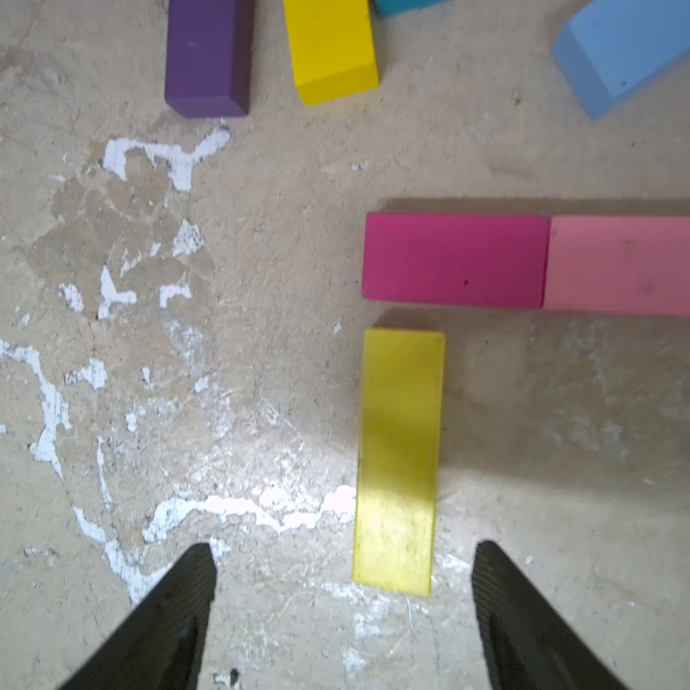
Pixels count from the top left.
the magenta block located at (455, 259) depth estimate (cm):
13.2
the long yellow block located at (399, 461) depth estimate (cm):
14.0
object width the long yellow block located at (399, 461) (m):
0.028
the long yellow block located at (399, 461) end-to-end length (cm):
8.9
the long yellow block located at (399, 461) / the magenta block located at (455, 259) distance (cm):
6.9
